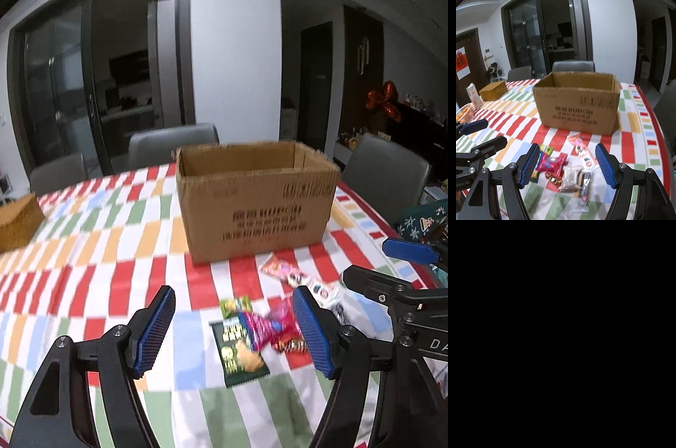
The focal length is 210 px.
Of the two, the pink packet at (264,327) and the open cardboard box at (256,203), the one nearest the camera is the pink packet.
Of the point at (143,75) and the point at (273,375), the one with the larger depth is the point at (143,75).
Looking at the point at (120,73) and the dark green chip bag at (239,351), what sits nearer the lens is the dark green chip bag at (239,351).
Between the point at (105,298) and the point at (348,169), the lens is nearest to the point at (105,298).
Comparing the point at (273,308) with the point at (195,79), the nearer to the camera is the point at (273,308).
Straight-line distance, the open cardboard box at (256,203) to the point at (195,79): 1266 mm.
